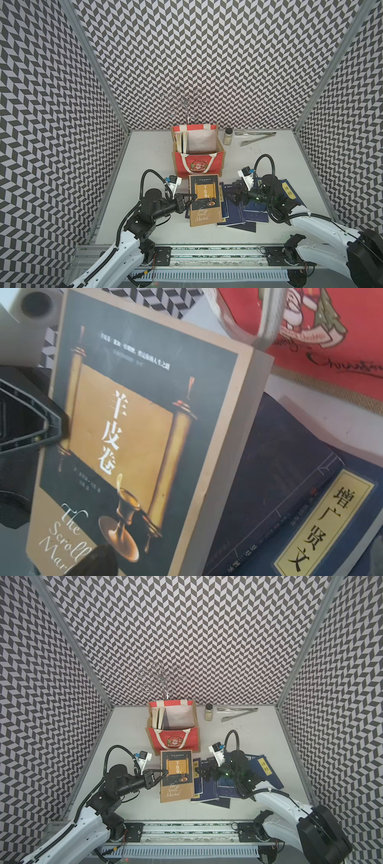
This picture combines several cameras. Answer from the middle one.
Prompt: What is the current distance between the fingertips and the held book at (138, 449)? Roughly is fine.
Response: ~80 millimeters

Prompt: what's the side-to-side gap from the fingers to the navy book at (317, 529)
Roughly is fine.
Response: Right by 70 millimeters

Prompt: Along the direction of approach, how far does the navy book at (317, 529) lie ahead of the tips? Roughly is fine.
Response: ~73 millimeters

